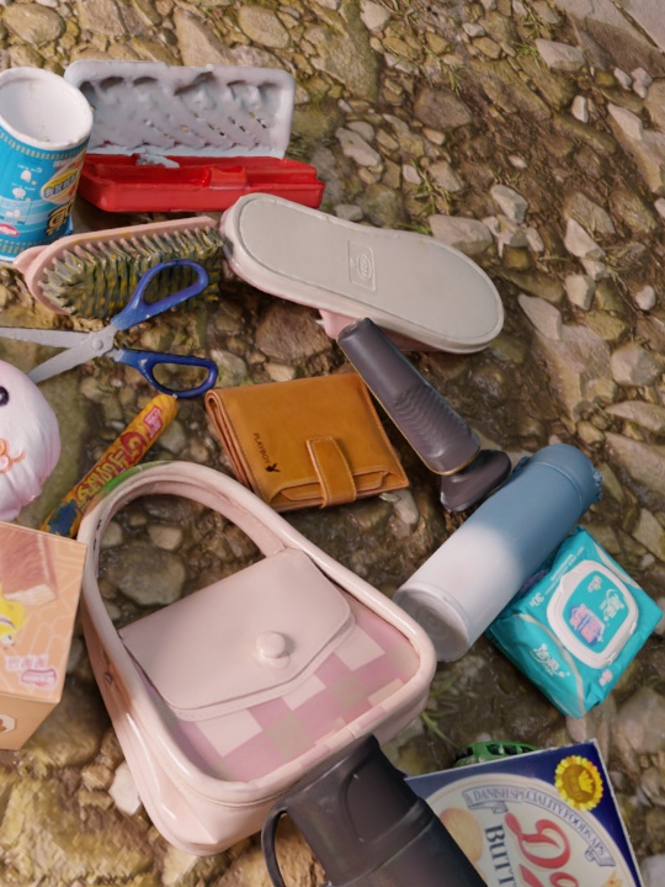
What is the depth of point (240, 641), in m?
0.656
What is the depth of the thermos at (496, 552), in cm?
84.3
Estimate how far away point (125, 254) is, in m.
0.781
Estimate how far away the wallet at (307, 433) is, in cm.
82.5
